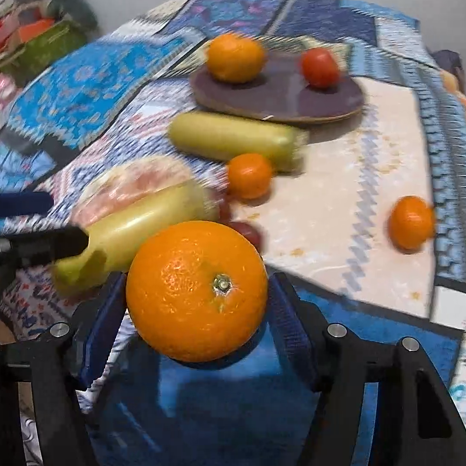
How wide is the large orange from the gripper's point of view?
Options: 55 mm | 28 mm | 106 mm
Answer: 55 mm
